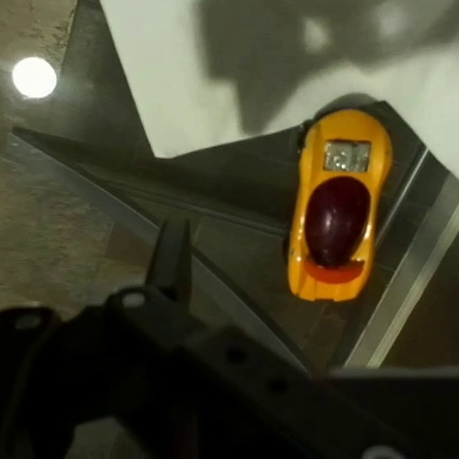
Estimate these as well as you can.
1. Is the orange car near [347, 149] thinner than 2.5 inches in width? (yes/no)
Yes.
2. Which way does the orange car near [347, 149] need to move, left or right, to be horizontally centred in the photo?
Left.
